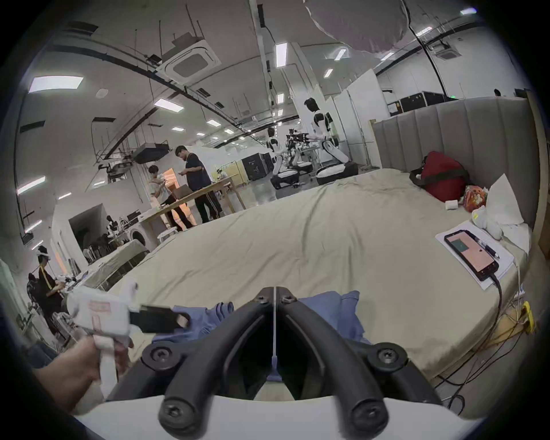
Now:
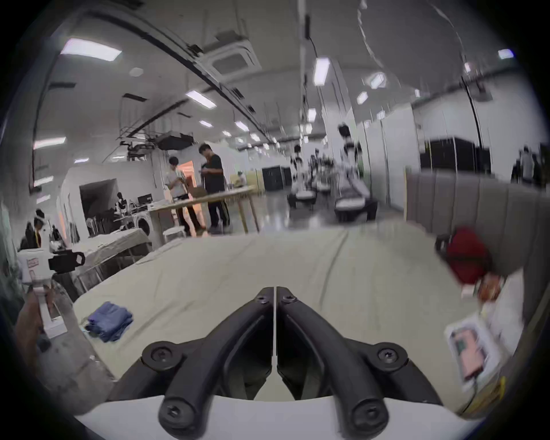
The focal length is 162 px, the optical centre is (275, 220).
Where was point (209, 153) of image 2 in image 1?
[185, 153]
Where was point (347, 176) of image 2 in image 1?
[323, 146]
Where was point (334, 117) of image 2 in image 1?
[302, 96]
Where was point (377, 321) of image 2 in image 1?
[360, 243]
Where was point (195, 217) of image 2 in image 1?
[186, 220]
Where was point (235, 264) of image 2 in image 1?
[224, 236]
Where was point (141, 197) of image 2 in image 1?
[130, 215]
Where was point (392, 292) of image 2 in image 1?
[372, 219]
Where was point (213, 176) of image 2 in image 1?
[194, 174]
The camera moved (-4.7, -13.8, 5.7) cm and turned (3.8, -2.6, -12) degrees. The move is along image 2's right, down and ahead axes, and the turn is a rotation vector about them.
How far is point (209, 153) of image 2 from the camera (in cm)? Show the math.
In image 1: (185, 153)
Lens distortion: too large to triangulate
Depth ~ 267.8 cm
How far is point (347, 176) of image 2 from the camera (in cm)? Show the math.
In image 1: (323, 146)
Lens distortion: too large to triangulate
Depth ~ 237.2 cm
